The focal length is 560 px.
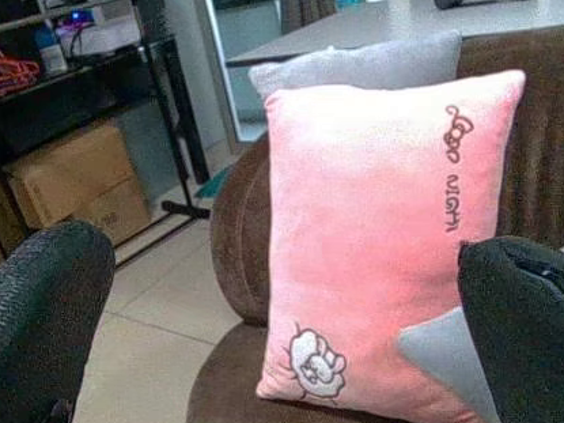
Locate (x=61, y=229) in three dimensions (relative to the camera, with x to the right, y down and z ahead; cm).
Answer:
(-3.4, 0.3, 8.4)

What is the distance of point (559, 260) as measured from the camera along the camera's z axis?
85mm

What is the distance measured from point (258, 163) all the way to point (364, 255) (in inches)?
12.39

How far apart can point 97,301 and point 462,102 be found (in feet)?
1.828

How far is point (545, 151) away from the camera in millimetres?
749

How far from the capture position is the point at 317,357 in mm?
634

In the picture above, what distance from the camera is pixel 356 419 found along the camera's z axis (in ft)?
2.126

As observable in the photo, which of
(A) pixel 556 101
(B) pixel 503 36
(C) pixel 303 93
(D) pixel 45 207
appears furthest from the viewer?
(D) pixel 45 207

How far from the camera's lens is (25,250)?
77 mm

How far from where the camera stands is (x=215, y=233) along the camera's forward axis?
879 mm

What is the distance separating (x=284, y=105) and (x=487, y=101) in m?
0.222

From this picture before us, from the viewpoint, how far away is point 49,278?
7.2 centimetres

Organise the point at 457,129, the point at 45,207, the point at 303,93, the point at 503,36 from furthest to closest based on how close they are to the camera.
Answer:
the point at 45,207, the point at 503,36, the point at 303,93, the point at 457,129

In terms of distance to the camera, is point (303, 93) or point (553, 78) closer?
point (303, 93)

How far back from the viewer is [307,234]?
0.626 m

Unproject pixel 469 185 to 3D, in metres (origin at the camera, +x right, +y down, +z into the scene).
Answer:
(0.189, -0.026, 0.575)

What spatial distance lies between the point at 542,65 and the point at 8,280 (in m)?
0.825

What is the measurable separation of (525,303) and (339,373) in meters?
0.567

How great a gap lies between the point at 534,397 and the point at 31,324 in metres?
0.070

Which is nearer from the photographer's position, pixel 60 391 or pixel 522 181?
pixel 60 391

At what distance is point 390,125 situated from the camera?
59.6 centimetres

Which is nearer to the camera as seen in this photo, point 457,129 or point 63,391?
point 63,391

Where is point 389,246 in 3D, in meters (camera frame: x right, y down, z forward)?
(0.112, 0.037, 0.589)
